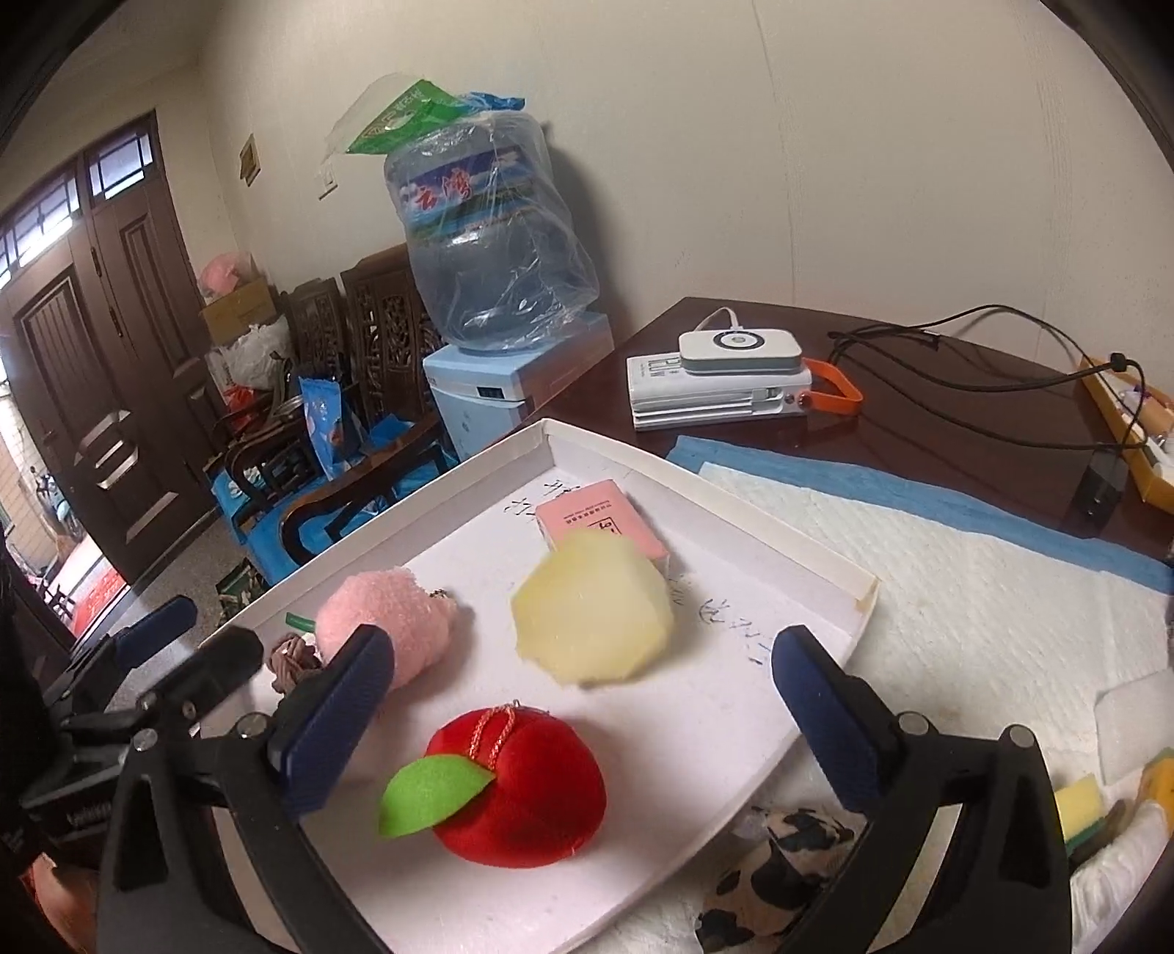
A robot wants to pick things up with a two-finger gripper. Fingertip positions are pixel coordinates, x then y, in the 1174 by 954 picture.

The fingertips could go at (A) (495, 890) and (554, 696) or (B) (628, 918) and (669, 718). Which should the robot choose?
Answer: A

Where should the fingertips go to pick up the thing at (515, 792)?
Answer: [[433, 880], [572, 710]]

